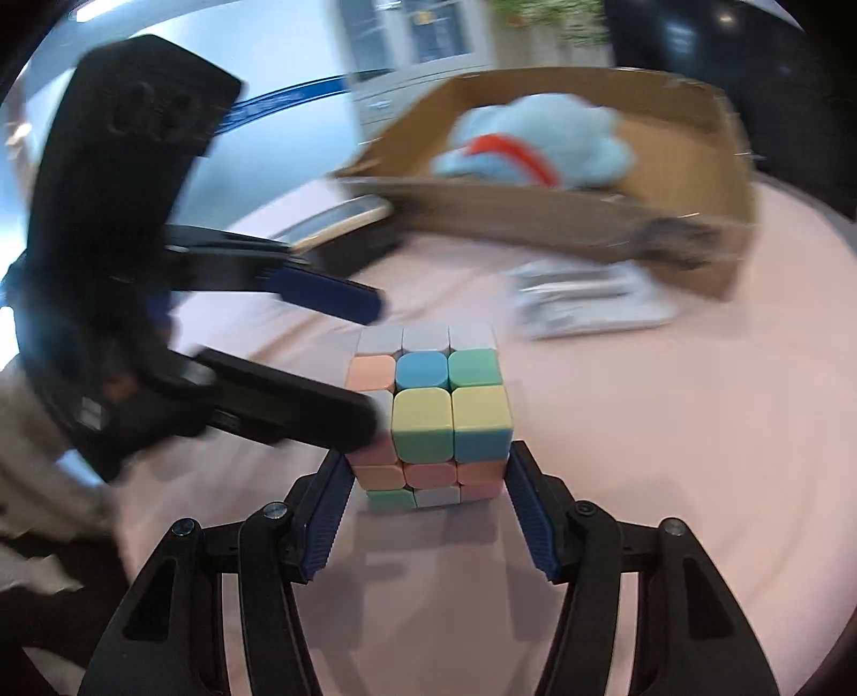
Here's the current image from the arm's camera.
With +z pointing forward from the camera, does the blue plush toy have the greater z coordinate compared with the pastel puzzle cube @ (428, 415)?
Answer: yes
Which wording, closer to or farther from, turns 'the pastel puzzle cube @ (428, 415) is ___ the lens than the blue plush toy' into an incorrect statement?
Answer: farther from
